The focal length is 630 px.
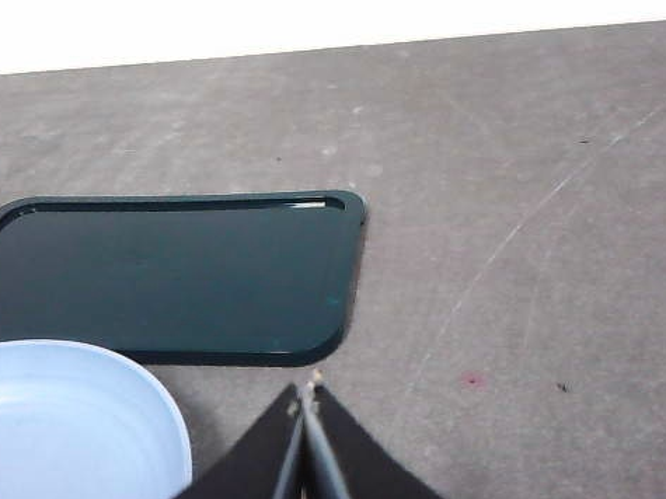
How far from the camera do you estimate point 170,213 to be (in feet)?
1.40

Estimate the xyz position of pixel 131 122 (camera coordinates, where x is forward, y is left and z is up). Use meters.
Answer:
(0.597, 0.191, 0.120)

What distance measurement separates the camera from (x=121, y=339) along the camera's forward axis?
0.32 m

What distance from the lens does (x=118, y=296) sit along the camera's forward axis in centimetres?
35.1

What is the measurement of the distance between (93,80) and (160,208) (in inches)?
14.29

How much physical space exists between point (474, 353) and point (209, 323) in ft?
0.44

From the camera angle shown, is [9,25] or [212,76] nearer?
[212,76]

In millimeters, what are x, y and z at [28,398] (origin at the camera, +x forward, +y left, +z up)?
(294, 145, -71)

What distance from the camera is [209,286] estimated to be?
351 millimetres

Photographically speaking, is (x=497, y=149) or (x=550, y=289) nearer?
(x=550, y=289)

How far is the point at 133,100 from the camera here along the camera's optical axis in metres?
0.65

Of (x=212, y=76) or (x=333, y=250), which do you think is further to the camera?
(x=212, y=76)

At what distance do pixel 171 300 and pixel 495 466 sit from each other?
0.623 feet

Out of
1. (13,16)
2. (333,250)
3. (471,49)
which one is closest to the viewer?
(333,250)

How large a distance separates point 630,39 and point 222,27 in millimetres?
426

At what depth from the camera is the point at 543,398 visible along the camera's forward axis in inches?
10.58

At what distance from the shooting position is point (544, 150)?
1.503ft

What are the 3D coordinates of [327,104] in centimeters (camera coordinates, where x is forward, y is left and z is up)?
(58.2, 0.5, 13.2)

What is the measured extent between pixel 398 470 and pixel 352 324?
229 millimetres

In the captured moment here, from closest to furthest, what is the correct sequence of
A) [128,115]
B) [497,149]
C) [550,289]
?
[550,289], [497,149], [128,115]

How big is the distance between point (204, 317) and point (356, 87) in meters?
0.35

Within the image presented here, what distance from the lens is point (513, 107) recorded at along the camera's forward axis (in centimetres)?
53.0

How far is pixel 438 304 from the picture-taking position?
0.33 m
